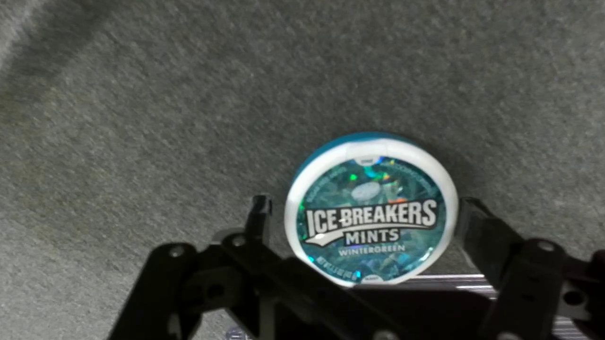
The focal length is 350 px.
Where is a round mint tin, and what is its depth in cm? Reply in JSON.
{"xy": [370, 215], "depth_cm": 15.6}
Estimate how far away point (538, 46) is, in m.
0.141
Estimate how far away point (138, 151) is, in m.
0.162
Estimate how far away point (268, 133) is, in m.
0.158
